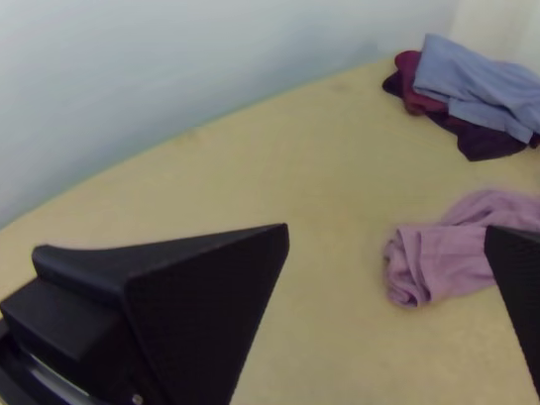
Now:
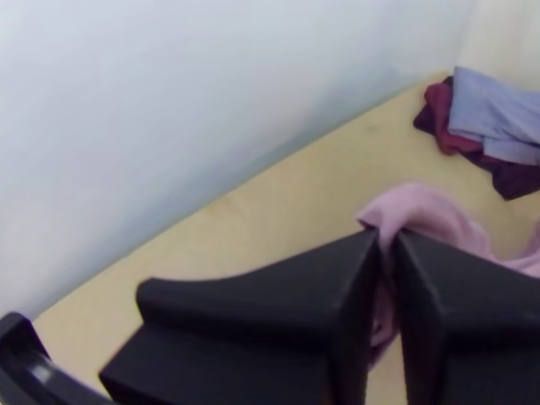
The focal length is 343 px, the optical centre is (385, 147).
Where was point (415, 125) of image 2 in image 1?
[384, 88]
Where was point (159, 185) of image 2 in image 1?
[131, 119]
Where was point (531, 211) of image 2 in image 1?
[496, 175]
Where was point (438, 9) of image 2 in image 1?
out of view
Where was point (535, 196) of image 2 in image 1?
[502, 162]
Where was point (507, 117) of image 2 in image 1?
[473, 79]
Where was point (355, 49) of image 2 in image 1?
[329, 13]
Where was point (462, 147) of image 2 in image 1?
[426, 105]
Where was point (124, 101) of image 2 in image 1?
[108, 30]
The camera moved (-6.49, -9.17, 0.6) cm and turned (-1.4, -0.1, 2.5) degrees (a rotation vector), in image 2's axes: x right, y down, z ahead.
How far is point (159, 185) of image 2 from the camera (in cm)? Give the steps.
In image 1: (131, 119)
Lens distortion: too large to triangulate
Depth by eye ≈ 41.5 cm
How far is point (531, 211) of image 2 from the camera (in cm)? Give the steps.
In image 1: (496, 175)
Lens distortion: too large to triangulate
Depth by eye ≈ 57.1 cm
